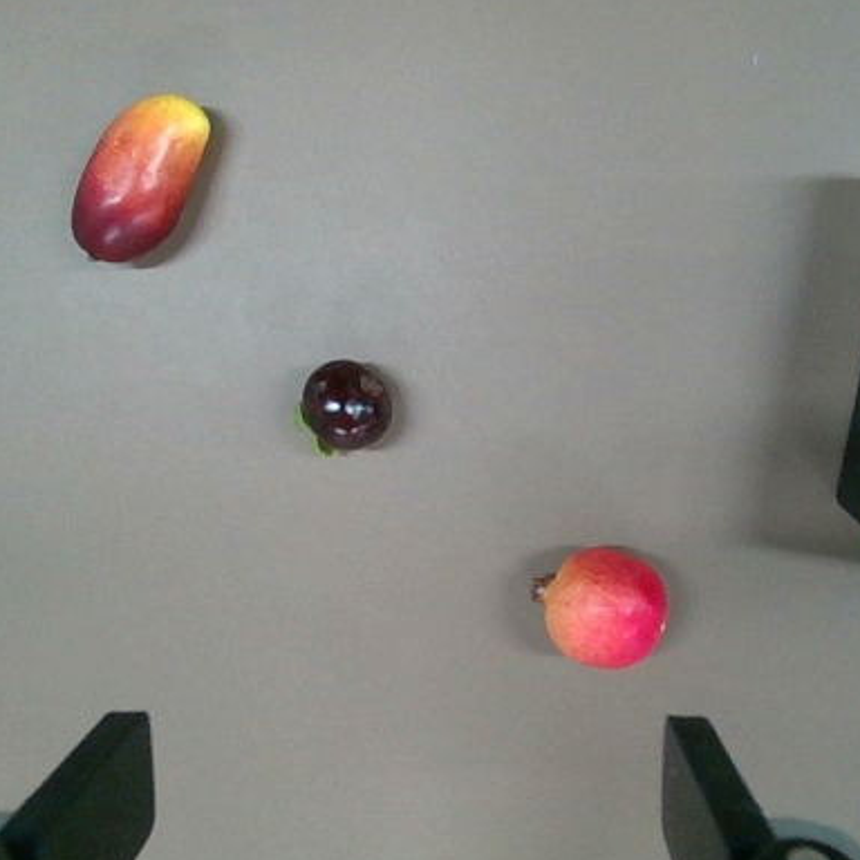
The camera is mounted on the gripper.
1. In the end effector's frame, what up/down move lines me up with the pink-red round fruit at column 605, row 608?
80 millimetres down
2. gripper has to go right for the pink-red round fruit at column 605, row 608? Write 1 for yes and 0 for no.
1
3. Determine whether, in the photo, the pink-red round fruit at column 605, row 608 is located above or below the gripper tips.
above
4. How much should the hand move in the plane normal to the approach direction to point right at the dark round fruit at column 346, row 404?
65 millimetres left, then 46 millimetres up
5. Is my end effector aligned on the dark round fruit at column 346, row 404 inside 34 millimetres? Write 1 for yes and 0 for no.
0
